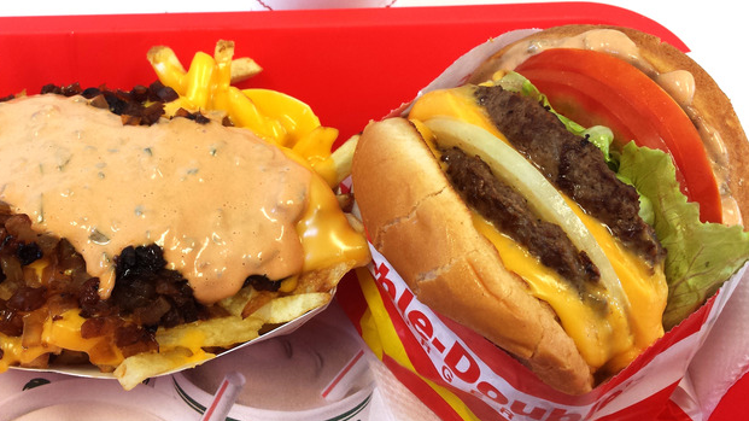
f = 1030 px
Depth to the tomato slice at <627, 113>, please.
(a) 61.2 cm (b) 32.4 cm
b

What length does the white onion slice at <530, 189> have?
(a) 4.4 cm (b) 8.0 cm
b

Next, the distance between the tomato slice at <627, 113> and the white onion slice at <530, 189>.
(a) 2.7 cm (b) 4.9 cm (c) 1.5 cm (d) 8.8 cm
b

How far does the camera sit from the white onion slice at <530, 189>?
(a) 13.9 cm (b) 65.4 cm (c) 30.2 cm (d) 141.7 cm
c

